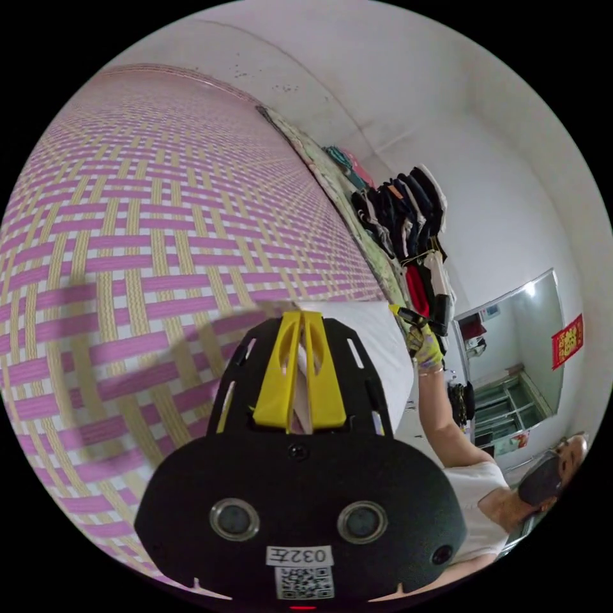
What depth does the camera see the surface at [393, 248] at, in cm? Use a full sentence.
The surface at [393, 248] appears at a camera distance of 99.0 cm.
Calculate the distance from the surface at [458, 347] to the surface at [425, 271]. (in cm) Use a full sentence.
A string stretched from the surface at [458, 347] to the surface at [425, 271] would measure 150.9 cm.
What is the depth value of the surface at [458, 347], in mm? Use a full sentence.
The camera sees the surface at [458, 347] at a depth of 1592 mm.
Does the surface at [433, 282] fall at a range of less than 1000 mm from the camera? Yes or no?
yes
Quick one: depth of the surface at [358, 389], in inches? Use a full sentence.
Seen from the camera, the surface at [358, 389] lies at a depth of 2.9 in.
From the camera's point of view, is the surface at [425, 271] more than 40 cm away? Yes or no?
yes
